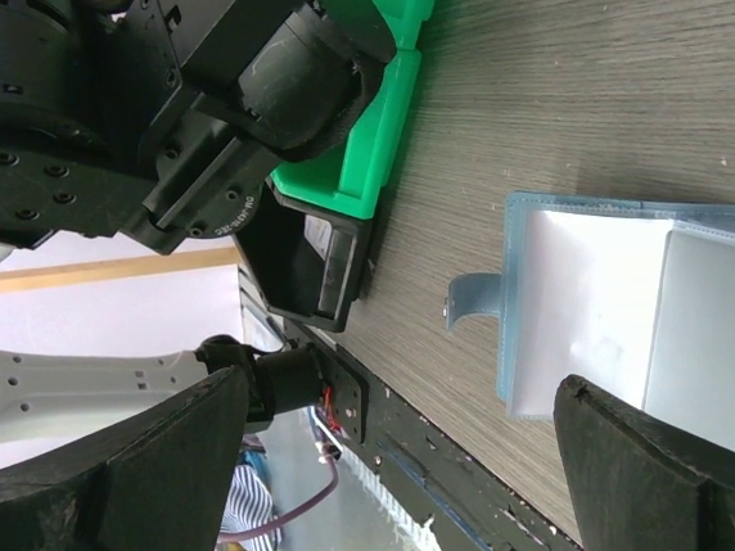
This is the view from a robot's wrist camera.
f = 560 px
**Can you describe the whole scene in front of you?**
You are looking down at a greyish-brown wood-grain table, with an open, pale-lined case with blue edging and a small tab on the right. A green bin and a black bin sit near the table's edge, partly behind a black robot arm section. Your dark gripper fingers show at the bottom, and a white arm part, a cable and some striped fabric can be seen beyond the table.

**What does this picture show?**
It shows a wood-grain tabletop with an open blue-edged case or folder on it, plastic bins near the edge, and parts of robot arms.

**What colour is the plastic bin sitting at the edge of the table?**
Bright green.

**Give me the side offset to the spot at (720, 333), measured from the fingertips. A rough figure will do. Answer in a sentence.**
The TCP must translate sideways to align with the spot at (720, 333), by 109 millimeters to the right.

